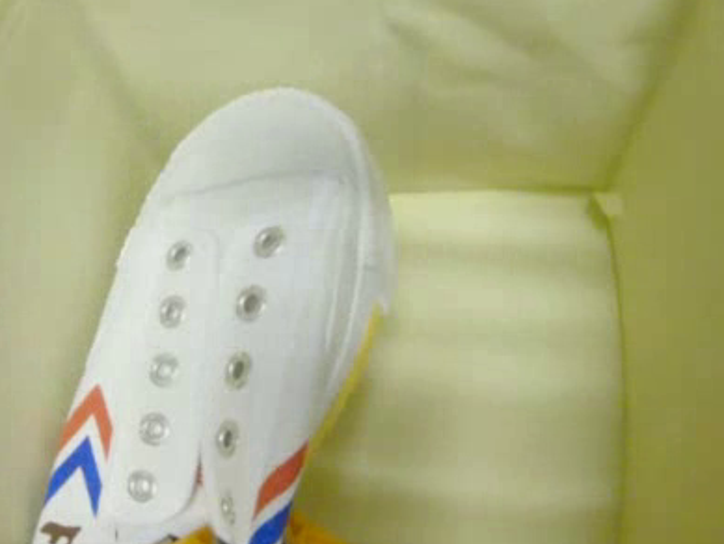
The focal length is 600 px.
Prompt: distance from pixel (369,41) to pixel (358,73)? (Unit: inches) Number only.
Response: 0.6

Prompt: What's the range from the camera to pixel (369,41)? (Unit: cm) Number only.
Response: 16.4

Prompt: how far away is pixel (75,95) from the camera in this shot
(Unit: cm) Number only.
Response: 15.9

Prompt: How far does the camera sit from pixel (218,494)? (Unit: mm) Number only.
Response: 123

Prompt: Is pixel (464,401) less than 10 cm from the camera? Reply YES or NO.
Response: NO

